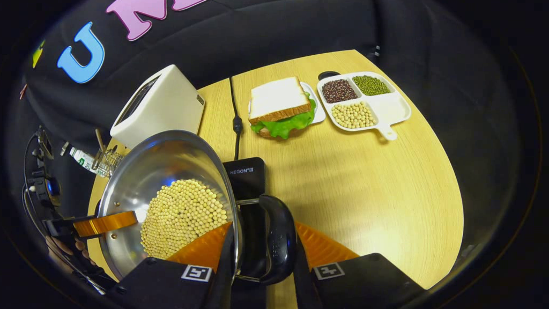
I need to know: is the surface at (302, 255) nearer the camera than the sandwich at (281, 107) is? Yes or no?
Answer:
Yes
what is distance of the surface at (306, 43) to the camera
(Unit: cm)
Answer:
It's roughly 50 cm from the lens.
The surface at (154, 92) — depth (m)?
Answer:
About 0.24 m from the camera.
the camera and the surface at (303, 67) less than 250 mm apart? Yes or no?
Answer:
No
